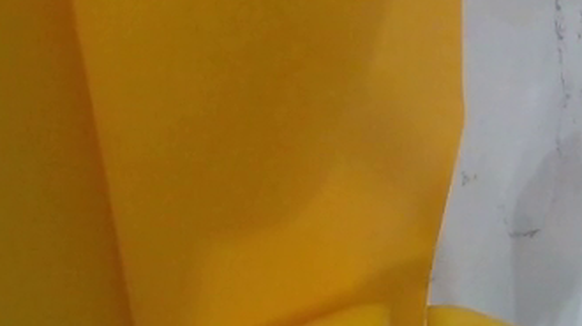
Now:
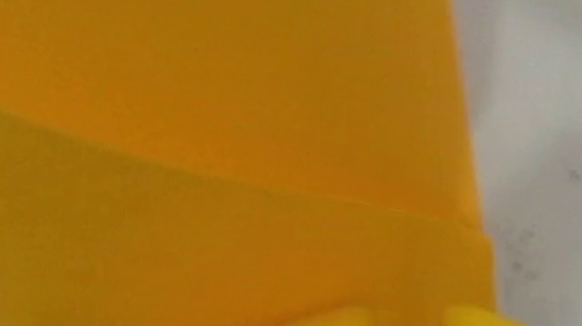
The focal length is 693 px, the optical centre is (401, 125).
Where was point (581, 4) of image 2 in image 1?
[476, 11]
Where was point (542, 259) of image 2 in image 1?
[440, 263]
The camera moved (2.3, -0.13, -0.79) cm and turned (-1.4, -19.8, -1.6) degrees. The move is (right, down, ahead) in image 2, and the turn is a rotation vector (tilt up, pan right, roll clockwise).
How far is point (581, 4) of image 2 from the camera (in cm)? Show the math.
In image 1: (476, 11)
Lens distortion: small
Corrected for the turn = (476, 11) rotated by (1.4, 19.8, 1.6) degrees = (744, -14)
Disparity in x = 744 − 581 = 163 px
Pixels from centre = 744 − 401 = 343 px
Depth = (focal length × move right − pixels from centre × move ahead) / disparity = (693 × 2.3 − 343 × (-0.79)) / 163 = (1593.9 − (-270.97)) / 163 = 1864.87 / 163 = 11.4 cm
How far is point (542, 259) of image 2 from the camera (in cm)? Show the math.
In image 1: (440, 263)
Lens distortion: small
Corrected for the turn = (440, 263) rotated by (1.4, 19.8, 1.6) degrees = (690, 261)
Disparity in x = 690 − 542 = 148 px
Pixels from centre = 690 − 401 = 289 px
Depth = (focal length × move right − pixels from centre × move ahead) / disparity = (693 × 2.3 − 289 × (-0.79)) / 148 = (1593.9 − (-228.31)) / 148 = 1822.21 / 148 = 12.3 cm
